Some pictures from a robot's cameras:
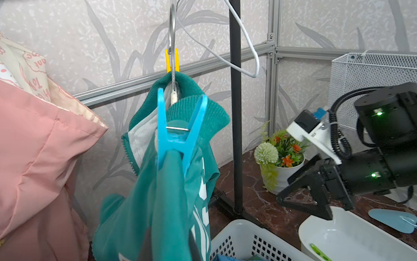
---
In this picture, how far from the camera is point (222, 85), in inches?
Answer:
32.2
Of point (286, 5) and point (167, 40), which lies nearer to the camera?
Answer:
point (167, 40)
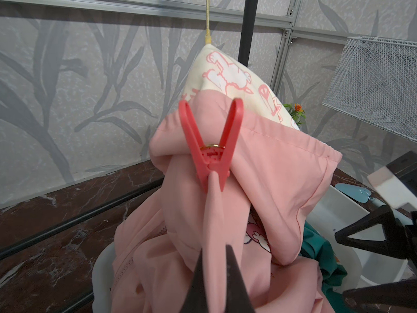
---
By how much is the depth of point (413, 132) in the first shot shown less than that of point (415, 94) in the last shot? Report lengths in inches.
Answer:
3.3
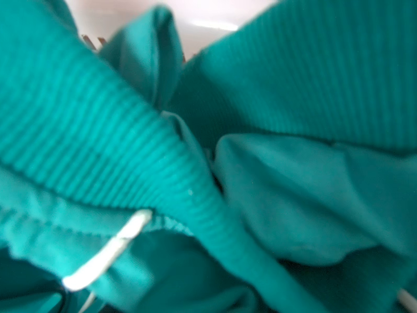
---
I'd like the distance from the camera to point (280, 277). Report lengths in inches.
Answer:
2.3
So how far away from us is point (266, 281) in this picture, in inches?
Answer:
2.3
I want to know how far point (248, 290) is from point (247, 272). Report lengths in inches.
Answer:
0.3
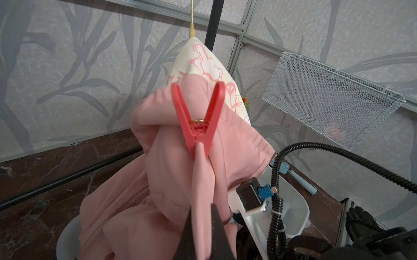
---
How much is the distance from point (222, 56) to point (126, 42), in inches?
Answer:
17.7
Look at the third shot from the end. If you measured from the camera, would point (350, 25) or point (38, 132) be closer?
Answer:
point (38, 132)
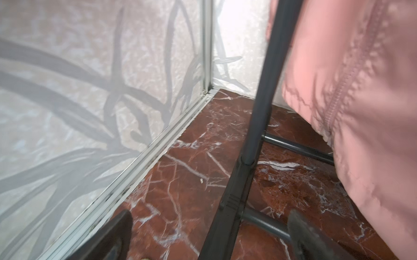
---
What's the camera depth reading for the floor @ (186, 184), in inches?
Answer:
11.3
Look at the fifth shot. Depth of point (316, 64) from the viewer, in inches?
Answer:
8.0
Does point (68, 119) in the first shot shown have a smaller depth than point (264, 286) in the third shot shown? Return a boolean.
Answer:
False
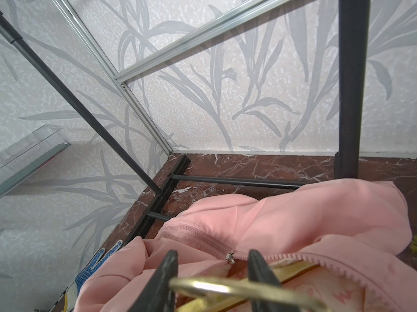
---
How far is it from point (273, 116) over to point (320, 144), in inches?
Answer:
6.3
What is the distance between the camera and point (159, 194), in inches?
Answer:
25.7
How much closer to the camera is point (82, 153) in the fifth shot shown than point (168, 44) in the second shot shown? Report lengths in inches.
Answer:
8.9
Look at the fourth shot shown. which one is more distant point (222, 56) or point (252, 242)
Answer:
point (222, 56)
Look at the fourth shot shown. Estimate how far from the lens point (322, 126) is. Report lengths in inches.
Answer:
20.3
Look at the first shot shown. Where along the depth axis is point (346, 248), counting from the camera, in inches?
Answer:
23.5
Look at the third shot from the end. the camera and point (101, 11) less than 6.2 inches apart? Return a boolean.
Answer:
False
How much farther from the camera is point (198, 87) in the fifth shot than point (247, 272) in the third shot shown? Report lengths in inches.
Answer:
18.3
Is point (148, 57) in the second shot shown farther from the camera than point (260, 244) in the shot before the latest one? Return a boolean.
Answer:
True
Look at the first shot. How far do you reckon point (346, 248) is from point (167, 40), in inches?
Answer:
26.6
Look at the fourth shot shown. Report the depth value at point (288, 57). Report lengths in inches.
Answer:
21.3
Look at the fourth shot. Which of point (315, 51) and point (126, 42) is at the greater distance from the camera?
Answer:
point (315, 51)
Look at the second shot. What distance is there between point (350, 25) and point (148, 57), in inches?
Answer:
24.6
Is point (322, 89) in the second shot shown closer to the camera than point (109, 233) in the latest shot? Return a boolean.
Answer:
True
